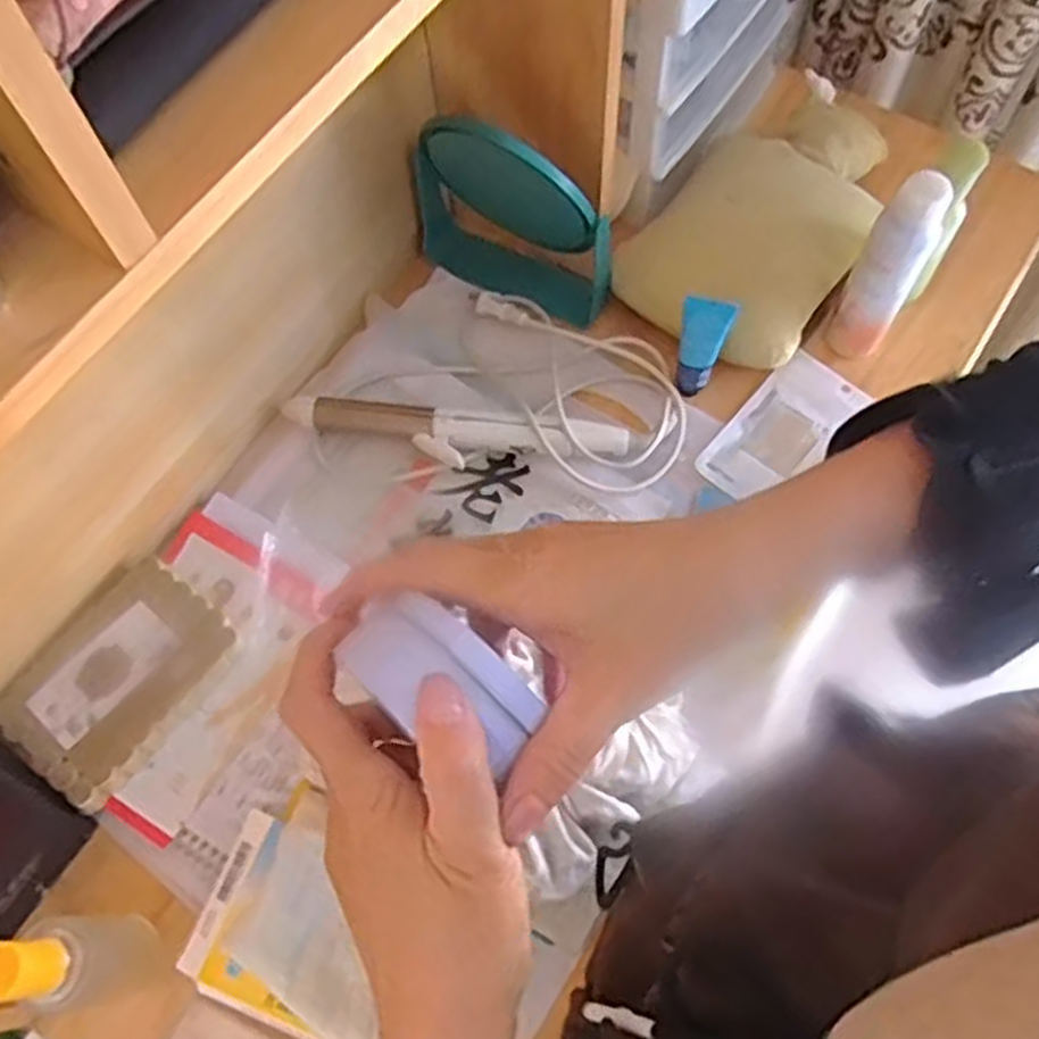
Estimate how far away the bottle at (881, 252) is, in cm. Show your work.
Edge pixels: (938, 170), (844, 358)
Real span parallel to the image plane ≈ 15.4 cm
Apparent span = √((938 − 844)² + (358 − 170)²) = 210 px
Focal length ≈ 910 px
Distance = focal length × real span ÷ apparent span = 910 × 15.4 ÷ 210 = 66.7 cm
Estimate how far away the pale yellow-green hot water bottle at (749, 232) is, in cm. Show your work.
Edge pixels: (826, 100), (670, 334)
Real span parallel to the image plane ≈ 23.2 cm
Apparent span = √((826 − 670)² + (334 − 100)²) = 281 px
Distance = focal length × real span ÷ apparent span = 910 × 23.2 ÷ 281 = 75.1 cm
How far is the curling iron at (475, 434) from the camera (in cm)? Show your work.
Edge pixels: (280, 411), (629, 445)
Real span parallel to the image plane ≈ 27.3 cm
Apparent span = √((629 − 280)² + (445 − 411)²) = 351 px
Distance = focal length × real span ÷ apparent span = 910 × 27.3 ÷ 351 = 70.8 cm
